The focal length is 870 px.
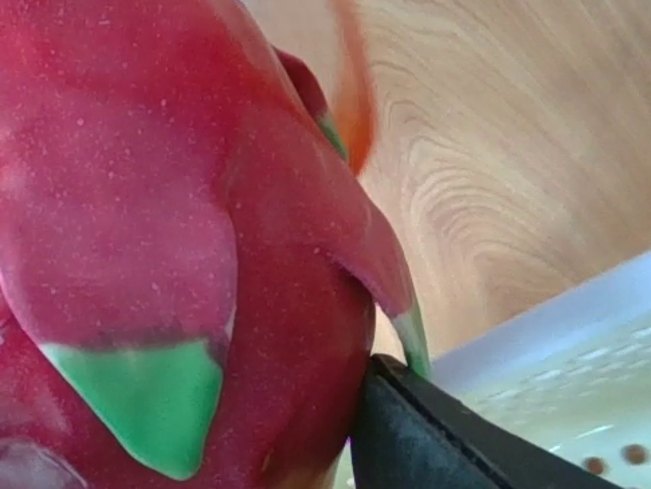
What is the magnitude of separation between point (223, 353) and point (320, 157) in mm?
34

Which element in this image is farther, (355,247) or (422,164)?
(422,164)

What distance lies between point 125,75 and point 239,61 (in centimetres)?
1.7

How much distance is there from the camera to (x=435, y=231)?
0.292m

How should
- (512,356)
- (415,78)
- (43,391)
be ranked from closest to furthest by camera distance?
(43,391) < (512,356) < (415,78)

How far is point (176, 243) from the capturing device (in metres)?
0.108

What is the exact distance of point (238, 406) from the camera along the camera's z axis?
114mm

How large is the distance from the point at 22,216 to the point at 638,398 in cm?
17.2

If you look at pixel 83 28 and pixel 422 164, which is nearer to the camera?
pixel 83 28

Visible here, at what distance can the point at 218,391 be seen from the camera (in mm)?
110

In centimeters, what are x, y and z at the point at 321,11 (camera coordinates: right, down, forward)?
(-0.3, -8.0, 30.9)

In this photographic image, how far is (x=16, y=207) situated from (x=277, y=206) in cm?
3.5

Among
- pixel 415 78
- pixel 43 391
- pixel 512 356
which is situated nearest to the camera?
pixel 43 391

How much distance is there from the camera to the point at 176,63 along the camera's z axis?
0.384 feet

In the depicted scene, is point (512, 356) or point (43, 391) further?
point (512, 356)

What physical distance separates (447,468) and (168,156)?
5.0cm

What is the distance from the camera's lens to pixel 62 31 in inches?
4.47

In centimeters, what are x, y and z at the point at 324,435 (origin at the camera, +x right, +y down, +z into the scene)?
(-0.1, 2.7, 12.7)

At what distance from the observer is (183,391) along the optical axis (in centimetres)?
10.7

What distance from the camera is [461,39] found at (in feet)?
0.920

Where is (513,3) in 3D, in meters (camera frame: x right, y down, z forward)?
(0.051, -0.069, 0.270)

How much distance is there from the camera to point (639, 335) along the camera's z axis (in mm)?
184
